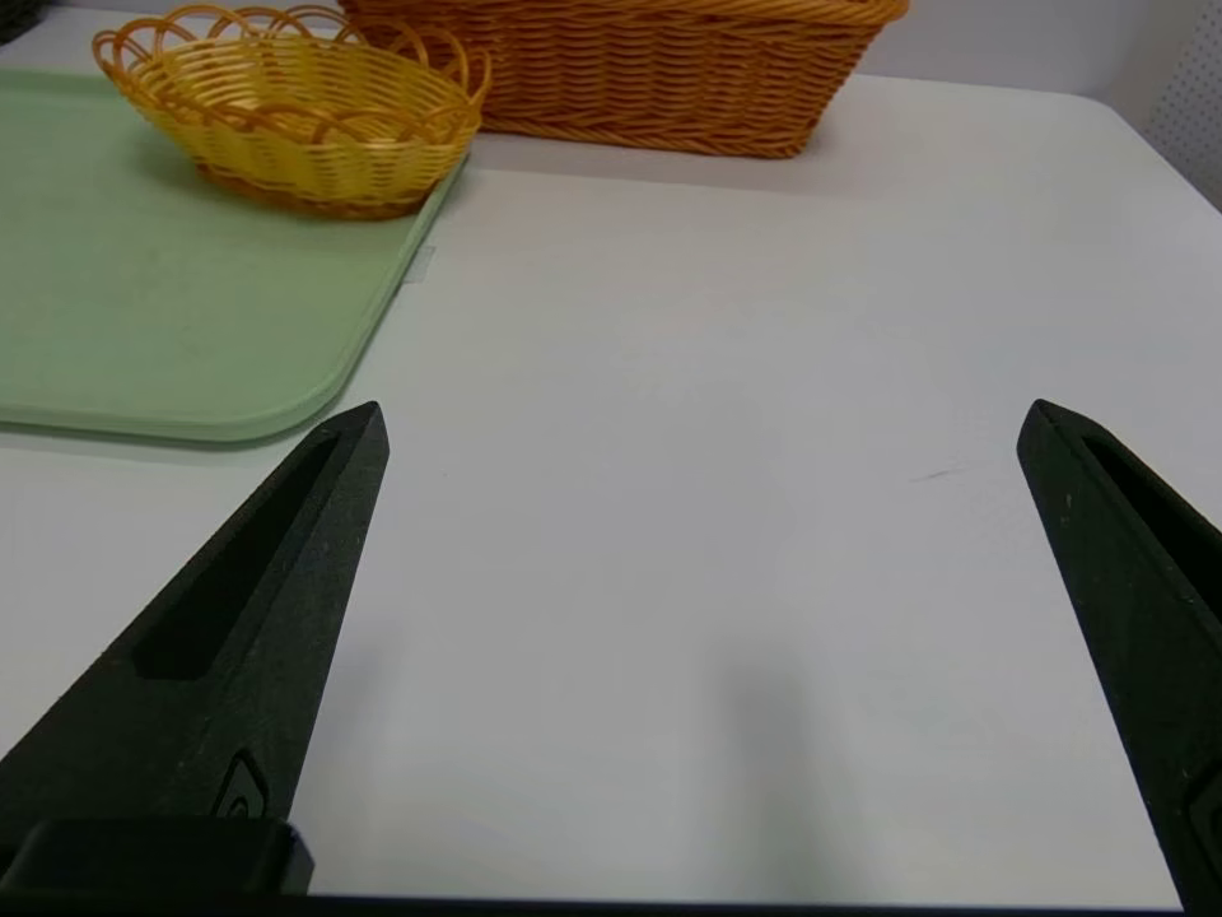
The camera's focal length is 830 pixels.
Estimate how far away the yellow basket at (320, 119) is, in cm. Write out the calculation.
Real span ≈ 15.2 cm
Edges: (104, 73), (472, 136)
Span in the image = √((472 - 104)² + (136 - 73)²) = 373 px
Distance from the camera = focal length · real span / span in the image = 830 · 15.2 / 373 = 33.8 cm
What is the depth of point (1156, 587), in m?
0.09
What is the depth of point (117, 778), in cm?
6.2
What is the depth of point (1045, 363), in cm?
32.0
